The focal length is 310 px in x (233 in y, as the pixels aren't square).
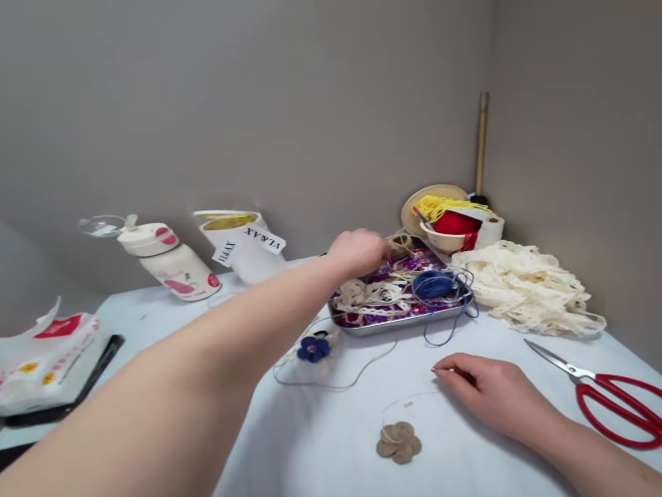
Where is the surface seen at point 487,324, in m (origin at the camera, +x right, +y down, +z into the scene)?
(0.217, 0.137, 0.389)

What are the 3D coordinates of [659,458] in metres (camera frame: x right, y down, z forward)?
(0.287, 0.242, 0.195)

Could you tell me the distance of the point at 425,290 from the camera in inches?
16.51

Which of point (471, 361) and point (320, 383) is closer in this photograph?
point (471, 361)

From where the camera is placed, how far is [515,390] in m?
0.230

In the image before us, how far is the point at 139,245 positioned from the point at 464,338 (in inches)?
20.23

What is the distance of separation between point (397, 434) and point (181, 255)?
0.484m

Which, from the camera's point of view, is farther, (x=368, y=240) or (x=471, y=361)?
(x=368, y=240)

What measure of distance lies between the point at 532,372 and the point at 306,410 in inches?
10.74

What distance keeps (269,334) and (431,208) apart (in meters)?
0.444

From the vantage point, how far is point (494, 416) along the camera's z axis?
228mm

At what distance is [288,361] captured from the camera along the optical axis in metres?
0.406

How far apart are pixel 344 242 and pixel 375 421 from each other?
0.966ft

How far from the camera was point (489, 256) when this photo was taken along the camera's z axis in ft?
1.453

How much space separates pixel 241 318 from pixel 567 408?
13.66 inches

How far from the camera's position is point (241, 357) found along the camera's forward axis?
215 mm

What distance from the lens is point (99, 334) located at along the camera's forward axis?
50.6 centimetres

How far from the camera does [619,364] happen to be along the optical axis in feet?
0.942

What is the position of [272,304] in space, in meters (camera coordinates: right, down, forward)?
(-0.049, 0.064, 0.269)

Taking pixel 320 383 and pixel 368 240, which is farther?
pixel 368 240

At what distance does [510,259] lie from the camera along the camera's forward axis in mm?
415
